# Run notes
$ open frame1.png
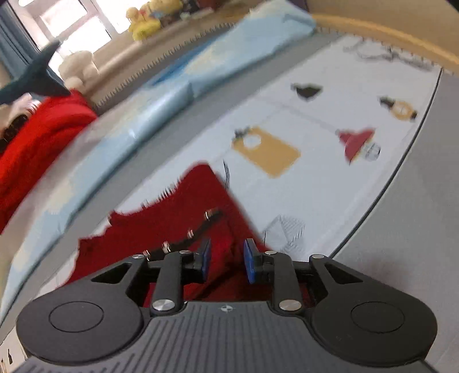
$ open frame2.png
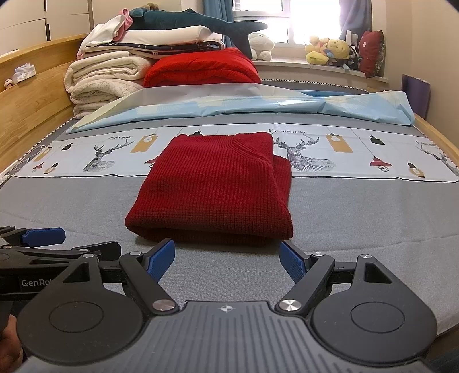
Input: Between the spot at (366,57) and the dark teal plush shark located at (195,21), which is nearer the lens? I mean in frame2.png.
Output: the dark teal plush shark located at (195,21)
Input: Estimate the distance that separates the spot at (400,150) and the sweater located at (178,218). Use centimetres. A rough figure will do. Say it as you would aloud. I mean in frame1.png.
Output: thirty-three centimetres
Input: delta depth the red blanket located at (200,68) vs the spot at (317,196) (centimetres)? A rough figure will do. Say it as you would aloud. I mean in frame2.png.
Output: forty-five centimetres
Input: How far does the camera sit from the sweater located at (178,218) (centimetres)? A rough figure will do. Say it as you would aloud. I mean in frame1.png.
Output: twenty-eight centimetres
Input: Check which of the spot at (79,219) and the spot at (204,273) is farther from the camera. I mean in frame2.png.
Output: the spot at (79,219)
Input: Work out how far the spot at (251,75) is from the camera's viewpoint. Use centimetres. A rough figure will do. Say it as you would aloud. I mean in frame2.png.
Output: ninety centimetres
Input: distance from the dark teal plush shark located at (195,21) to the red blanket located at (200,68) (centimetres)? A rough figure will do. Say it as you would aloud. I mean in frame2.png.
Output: thirty-nine centimetres
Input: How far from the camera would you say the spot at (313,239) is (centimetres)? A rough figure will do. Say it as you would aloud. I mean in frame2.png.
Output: thirty-three centimetres
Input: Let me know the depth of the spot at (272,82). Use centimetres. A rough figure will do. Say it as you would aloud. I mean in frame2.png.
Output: one hundred twenty-six centimetres
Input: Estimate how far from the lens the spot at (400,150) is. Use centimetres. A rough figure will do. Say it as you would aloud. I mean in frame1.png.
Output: twenty-three centimetres
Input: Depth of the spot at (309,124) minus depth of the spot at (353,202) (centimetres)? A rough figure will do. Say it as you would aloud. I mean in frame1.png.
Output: nine centimetres
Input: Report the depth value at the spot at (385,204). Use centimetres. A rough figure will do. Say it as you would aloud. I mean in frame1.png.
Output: twenty-one centimetres
